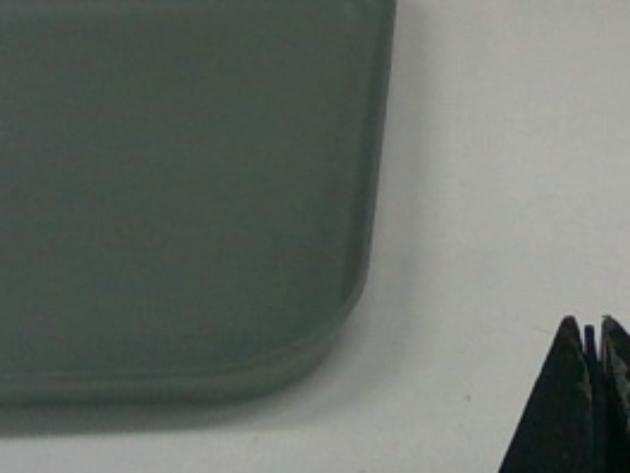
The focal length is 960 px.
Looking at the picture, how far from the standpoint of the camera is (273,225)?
29.5 centimetres

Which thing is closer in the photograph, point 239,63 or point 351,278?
point 351,278

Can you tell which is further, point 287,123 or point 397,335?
point 287,123

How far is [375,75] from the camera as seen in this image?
352 mm

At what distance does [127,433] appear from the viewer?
0.239 metres

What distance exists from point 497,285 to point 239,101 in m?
0.139

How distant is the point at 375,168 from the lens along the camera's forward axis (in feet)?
0.941

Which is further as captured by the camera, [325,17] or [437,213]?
[325,17]

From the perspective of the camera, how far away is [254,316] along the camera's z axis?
26.6 centimetres

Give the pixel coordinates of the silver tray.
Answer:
[22,163]

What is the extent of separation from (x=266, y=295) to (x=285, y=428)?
0.160 feet

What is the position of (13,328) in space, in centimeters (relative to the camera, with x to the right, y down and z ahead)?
(-7.8, 2.3, 27.4)

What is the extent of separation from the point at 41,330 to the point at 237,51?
16.2 centimetres

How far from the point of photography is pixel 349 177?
0.309m

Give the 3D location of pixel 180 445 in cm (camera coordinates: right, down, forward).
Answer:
(-2.9, 4.7, 23.3)

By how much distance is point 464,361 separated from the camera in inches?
9.56

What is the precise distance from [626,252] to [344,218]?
85mm

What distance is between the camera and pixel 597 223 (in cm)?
28.2
